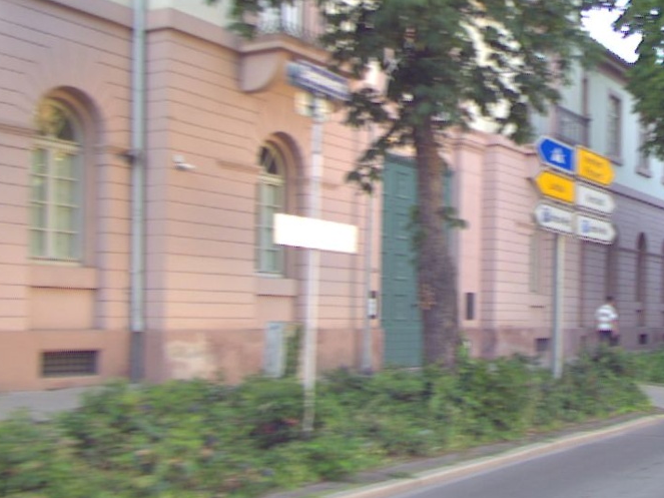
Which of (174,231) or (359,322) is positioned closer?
(174,231)

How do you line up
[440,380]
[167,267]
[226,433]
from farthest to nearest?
[167,267], [440,380], [226,433]

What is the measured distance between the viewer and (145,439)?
850cm

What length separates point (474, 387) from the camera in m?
11.7

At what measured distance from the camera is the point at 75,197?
602 inches

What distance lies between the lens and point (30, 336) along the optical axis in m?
13.9

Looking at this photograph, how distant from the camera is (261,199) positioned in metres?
17.8

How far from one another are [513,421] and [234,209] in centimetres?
660

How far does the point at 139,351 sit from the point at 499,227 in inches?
454

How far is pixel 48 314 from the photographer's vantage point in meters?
14.6

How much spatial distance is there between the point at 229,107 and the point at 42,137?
3053 millimetres

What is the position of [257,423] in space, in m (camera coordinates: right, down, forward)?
(-0.67, 1.55, 9.25)

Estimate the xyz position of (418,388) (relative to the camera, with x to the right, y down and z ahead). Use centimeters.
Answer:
(101, 156, 1144)

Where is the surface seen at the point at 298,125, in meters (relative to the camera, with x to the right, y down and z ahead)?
(-0.54, -2.08, 18.01)

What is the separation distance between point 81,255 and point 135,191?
1213 mm

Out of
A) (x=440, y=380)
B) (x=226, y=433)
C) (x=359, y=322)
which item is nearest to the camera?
(x=226, y=433)

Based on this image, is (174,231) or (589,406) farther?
(174,231)

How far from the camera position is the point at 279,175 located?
1811 cm

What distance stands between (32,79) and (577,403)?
8.84m

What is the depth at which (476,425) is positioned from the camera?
11356mm

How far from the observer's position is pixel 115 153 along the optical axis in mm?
15361

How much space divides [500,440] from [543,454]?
0.68m

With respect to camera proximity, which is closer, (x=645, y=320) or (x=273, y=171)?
(x=273, y=171)
